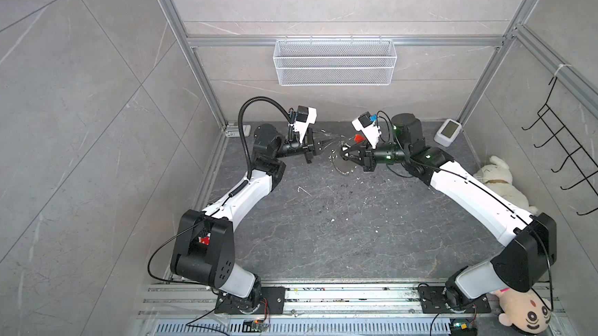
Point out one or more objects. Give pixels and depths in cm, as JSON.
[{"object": "small silver metal pin", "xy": [299, 187], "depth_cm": 100.2}, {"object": "white wire mesh basket", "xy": [295, 65], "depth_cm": 96.3}, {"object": "white digital timer device", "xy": [445, 136], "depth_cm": 112.4}]
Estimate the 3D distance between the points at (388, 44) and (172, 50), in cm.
77.8
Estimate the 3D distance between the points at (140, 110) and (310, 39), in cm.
58.7
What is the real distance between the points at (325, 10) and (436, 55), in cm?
47.7
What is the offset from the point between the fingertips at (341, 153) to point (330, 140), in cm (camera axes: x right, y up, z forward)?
-3.3, 3.7, -2.5
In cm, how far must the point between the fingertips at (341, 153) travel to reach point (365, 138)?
10.4
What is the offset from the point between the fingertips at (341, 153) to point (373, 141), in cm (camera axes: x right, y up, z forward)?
8.0, 3.4, -6.9
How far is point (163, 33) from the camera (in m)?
0.844
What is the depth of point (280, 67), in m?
0.899
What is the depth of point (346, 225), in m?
0.905
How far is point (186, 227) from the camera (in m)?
0.447
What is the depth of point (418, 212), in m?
0.939
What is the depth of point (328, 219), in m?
0.918
